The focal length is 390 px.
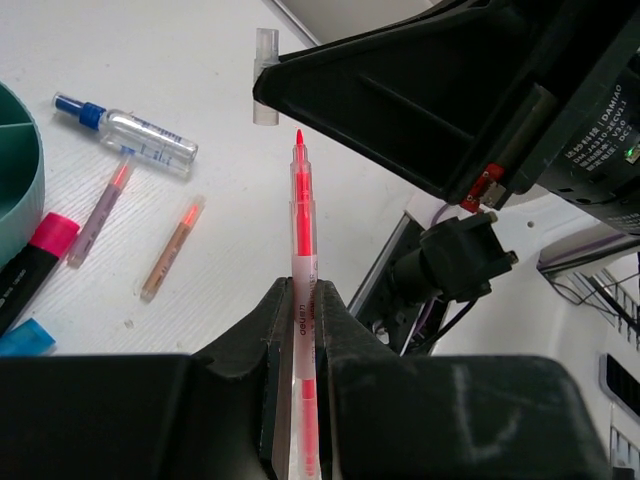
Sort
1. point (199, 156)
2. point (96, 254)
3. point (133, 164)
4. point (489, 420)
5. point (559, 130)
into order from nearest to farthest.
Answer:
point (489, 420) → point (559, 130) → point (96, 254) → point (133, 164) → point (199, 156)

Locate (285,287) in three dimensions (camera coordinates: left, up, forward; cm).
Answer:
(1.3, -1.4, 13.1)

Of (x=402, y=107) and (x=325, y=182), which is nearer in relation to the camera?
(x=402, y=107)

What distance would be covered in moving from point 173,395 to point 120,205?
1.235ft

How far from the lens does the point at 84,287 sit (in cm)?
32.4

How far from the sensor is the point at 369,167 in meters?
0.57

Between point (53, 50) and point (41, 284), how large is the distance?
0.24 meters

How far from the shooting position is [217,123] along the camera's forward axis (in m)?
0.46

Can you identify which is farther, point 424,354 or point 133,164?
point 424,354

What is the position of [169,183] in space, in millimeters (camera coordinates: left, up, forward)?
(157, 64, 399)

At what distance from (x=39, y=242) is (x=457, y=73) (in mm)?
323

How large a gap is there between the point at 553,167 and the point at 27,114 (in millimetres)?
318

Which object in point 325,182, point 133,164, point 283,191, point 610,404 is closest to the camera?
point 133,164

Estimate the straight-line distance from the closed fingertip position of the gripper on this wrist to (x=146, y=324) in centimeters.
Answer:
24.6

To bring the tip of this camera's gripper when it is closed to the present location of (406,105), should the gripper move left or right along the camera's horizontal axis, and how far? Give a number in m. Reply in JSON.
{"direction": "right", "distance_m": 0.036}

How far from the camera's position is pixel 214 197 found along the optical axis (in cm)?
42.1

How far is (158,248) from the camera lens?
0.37 meters

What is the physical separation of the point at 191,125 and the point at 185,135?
0.056 feet

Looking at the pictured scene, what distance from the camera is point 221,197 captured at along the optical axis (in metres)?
0.42

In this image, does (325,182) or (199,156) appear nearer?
(199,156)

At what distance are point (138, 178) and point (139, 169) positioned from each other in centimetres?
1.1

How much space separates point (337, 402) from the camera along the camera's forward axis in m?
0.03

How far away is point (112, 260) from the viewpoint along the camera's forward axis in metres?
0.34

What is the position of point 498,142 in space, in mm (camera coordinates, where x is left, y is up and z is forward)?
(-62, 36, 137)

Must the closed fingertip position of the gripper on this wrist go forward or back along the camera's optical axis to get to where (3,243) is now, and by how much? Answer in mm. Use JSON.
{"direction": "forward", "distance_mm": 106}

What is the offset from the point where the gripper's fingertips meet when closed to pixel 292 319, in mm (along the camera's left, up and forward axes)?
(3, -6, -32)

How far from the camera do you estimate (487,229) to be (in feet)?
1.31
